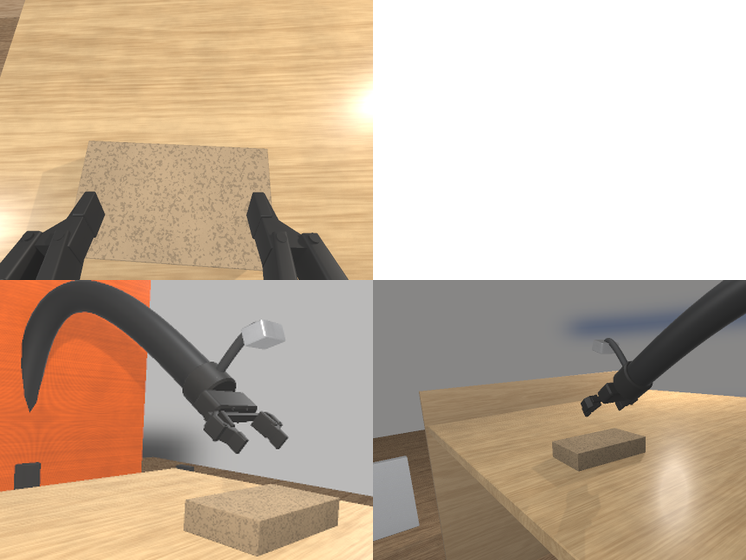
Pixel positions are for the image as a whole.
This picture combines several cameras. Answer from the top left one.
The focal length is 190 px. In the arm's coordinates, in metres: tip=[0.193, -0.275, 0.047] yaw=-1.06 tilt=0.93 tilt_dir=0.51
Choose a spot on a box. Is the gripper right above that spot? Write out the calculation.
Box: pixel (175, 203)
Spot straight below the gripper: (180, 203)
Gap right in the picture ≈ -0.005 m
Gap up in the picture ≈ 0.001 m
Picture right, in the arm's axes = (cos(yaw), sin(yaw)) = (cos(-1.06), sin(-1.06)) = (0.489, -0.872)
Picture up, in the arm's axes = (-sin(yaw), cos(yaw)) = (0.872, 0.489)
Move = gap right × picture right + gap up × picture up = -0.005 × (0.489, -0.872) + 0.001 × (0.872, 0.489) = (-0.002, 0.005) m
Goal = tip + move = (0.193, -0.275) + (-0.002, 0.005) = (0.191, -0.270) m
Distance to move = √((-0.002)² + 0.005²) = 0.005 m
Lined up (within 0.02 m)? 0.005 < 0.02, so yes
